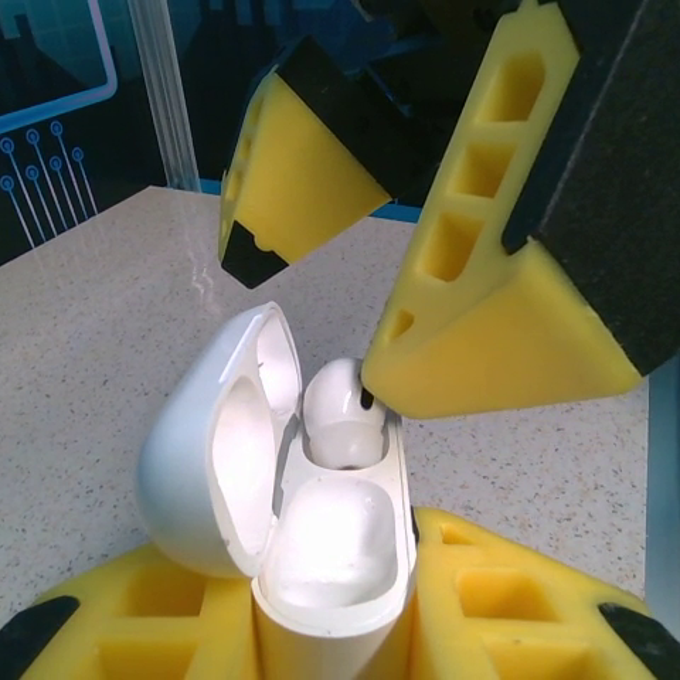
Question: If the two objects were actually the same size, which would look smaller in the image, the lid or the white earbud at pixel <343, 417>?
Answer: the white earbud

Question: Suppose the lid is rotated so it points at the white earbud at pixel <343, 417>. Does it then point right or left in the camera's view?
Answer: right

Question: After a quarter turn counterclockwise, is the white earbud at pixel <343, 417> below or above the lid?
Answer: above

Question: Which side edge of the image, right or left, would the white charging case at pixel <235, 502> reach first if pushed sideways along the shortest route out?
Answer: left

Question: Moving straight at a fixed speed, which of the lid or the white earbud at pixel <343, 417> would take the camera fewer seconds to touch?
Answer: the lid

